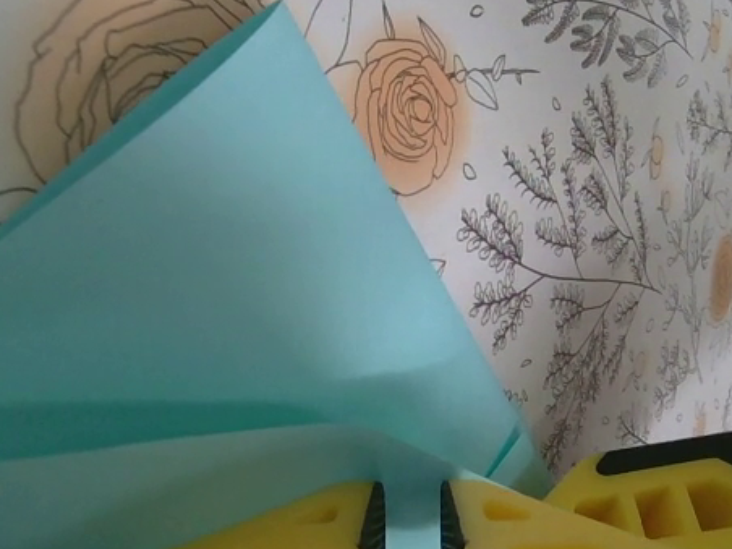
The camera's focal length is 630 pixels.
Range to point (x=528, y=172)?
[A] 0.302 meters
[B] 0.029 meters
[C] 0.138 meters
[D] 0.063 meters
=> C
How far into the scene is point (x=436, y=470), counting from the camera?
[A] 0.177 meters
[B] 0.105 meters
[C] 0.506 meters
[D] 0.299 meters
=> B
How far from the camera would you say point (x=723, y=499) is?
[A] 0.058 meters
[B] 0.026 meters
[C] 0.126 meters
[D] 0.277 meters
=> C
Distance to point (x=658, y=462) exceeds distance to point (x=282, y=219) by how much?
[A] 0.048 meters
[B] 0.031 meters
[C] 0.012 meters
[D] 0.020 meters
=> A
Depth reading at point (x=431, y=143)?
[A] 0.113 meters
[B] 0.074 meters
=> A
